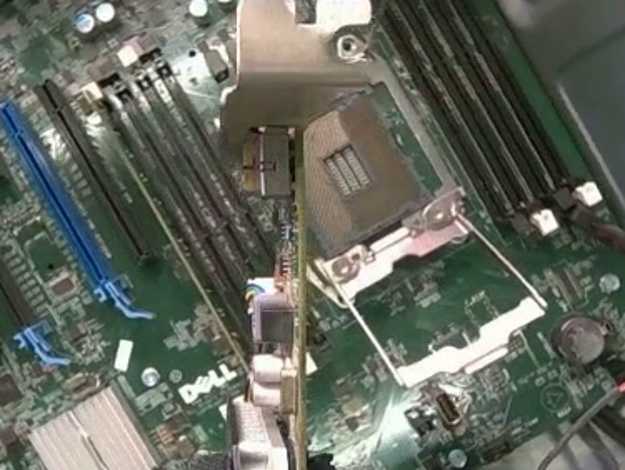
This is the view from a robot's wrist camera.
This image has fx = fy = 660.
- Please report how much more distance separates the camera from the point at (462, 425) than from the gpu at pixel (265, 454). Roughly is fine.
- 15 cm
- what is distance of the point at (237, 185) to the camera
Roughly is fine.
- 29 cm
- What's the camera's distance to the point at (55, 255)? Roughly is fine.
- 28 cm
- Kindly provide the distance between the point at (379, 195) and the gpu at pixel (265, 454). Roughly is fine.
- 17 cm
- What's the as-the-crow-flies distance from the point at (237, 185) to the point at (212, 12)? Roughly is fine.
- 8 cm
